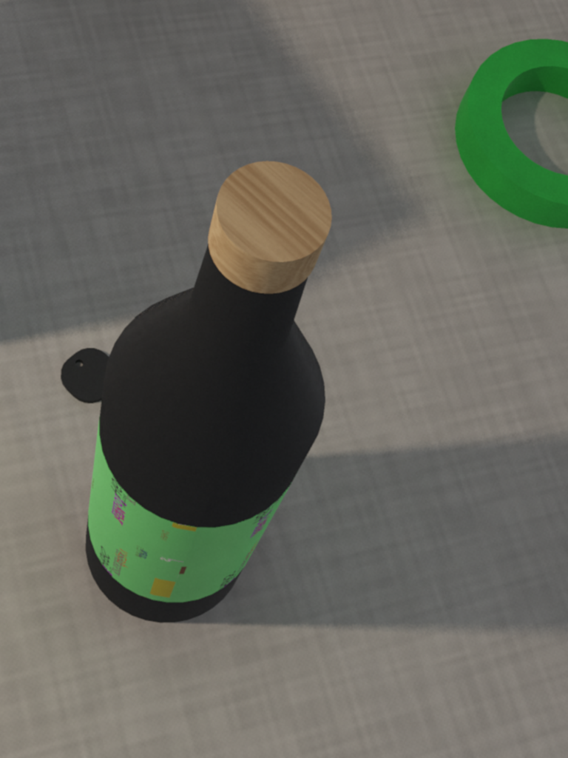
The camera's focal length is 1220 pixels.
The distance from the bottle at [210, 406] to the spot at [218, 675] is 23 centimetres.
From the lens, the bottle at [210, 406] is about 37 centimetres away.
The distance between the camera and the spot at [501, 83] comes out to 70 centimetres.
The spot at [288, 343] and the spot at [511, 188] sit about 35 centimetres from each other.
